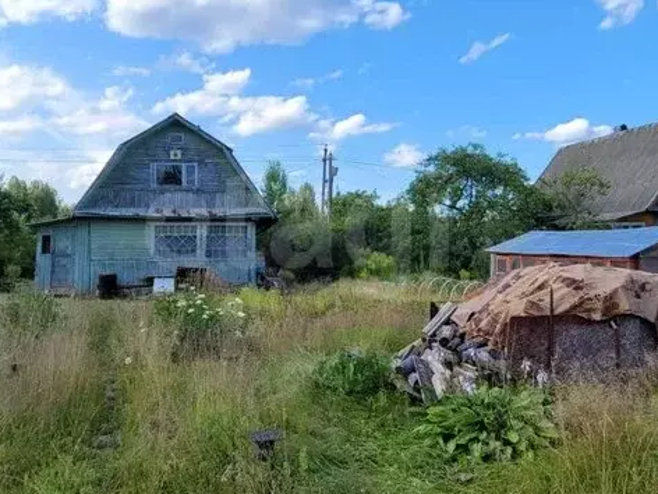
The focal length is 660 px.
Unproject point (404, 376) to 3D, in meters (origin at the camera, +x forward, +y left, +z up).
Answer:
(6.57, -0.74, -1.27)

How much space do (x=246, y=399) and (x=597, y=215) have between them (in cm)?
2045

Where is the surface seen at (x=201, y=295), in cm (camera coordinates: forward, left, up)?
(874, 171, -64)

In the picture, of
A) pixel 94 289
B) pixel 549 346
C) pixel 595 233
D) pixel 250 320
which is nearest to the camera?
pixel 549 346

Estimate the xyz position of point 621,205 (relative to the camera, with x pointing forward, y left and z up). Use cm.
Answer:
(2367, -1026, 146)

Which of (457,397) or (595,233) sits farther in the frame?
(595,233)

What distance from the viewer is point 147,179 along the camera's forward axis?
21078mm

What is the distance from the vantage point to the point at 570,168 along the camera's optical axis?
1091 inches

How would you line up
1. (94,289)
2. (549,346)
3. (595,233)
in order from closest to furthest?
1. (549,346)
2. (595,233)
3. (94,289)

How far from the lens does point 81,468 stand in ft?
13.6

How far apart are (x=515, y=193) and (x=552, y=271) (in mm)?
15080

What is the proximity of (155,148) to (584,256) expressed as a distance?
1424 cm

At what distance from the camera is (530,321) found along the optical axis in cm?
622

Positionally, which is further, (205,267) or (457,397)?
(205,267)

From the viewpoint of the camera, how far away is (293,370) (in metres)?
6.95

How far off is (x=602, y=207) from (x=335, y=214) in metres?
10.6

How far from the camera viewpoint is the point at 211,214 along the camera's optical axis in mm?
20984

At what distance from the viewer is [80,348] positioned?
254 inches

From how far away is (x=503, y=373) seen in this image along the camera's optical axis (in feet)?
19.1

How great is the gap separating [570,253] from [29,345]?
9799 millimetres

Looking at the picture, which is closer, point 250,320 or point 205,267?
point 250,320

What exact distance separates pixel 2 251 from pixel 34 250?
6.25 ft

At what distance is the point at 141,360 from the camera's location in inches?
258
